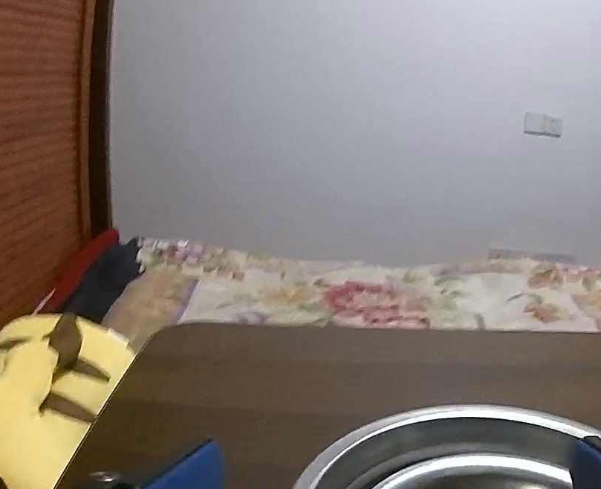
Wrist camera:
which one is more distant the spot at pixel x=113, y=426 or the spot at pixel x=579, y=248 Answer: The farther one is the spot at pixel x=579, y=248.
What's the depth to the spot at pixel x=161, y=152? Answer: Estimated at 2.37 meters.
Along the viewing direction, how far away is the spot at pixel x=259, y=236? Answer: I'd estimate 2.43 meters.
